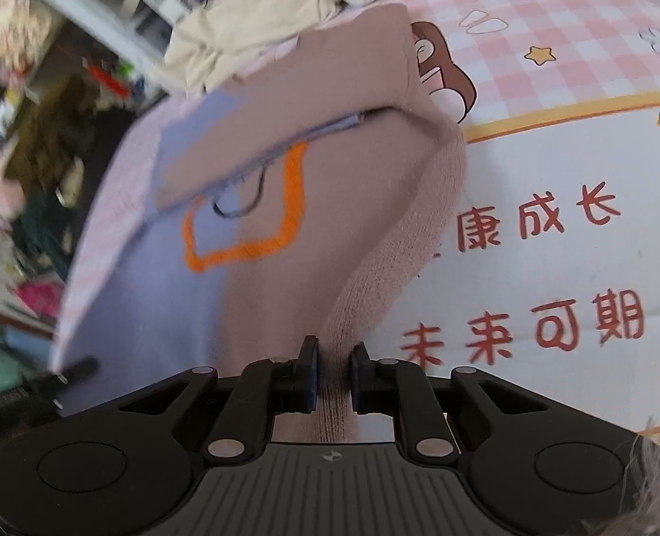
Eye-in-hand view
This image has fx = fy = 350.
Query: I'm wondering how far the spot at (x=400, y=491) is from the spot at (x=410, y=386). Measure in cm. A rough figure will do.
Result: About 4 cm
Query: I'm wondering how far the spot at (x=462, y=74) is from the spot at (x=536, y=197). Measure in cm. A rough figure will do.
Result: About 13 cm
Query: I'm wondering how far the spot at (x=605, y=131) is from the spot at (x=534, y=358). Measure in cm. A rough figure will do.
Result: About 15 cm
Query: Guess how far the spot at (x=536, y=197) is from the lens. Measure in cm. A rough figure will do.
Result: About 18 cm
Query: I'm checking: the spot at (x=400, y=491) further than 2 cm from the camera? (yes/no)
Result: Yes
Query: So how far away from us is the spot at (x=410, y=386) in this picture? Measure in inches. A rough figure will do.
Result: About 3 in
